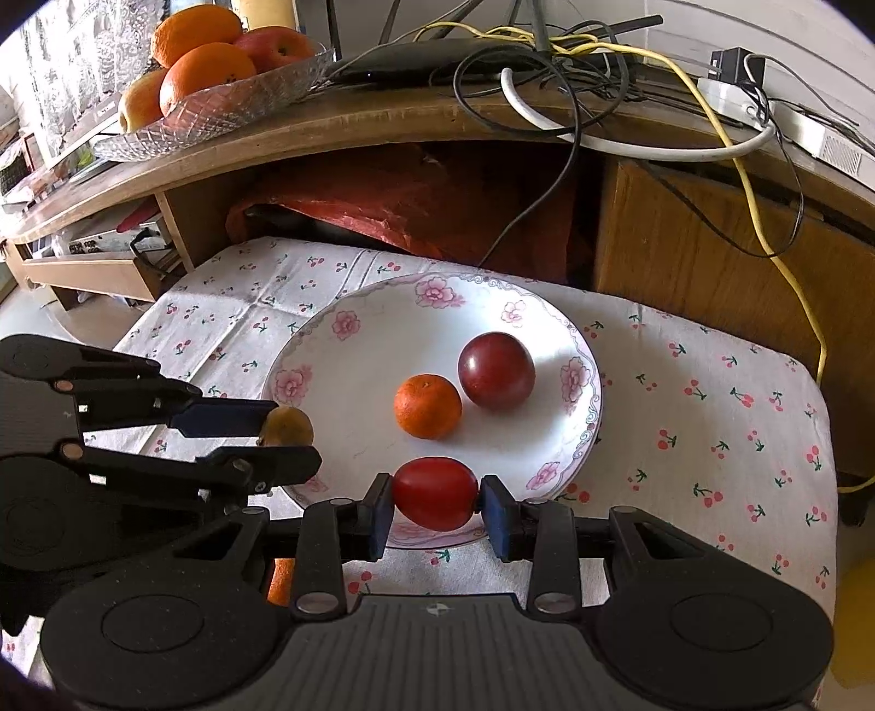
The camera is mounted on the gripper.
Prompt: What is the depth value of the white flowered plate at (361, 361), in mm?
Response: That's 255 mm.

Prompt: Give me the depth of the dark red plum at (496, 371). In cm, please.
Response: The camera is 20.2 cm from the dark red plum at (496, 371).

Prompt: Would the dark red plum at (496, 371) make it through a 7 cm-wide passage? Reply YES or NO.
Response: YES

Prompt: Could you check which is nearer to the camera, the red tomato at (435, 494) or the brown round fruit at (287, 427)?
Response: Looks like the red tomato.

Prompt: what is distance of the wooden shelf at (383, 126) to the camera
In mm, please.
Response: I'd estimate 215 mm.

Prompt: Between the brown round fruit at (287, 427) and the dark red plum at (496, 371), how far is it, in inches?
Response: Somewhere around 4.1 in.

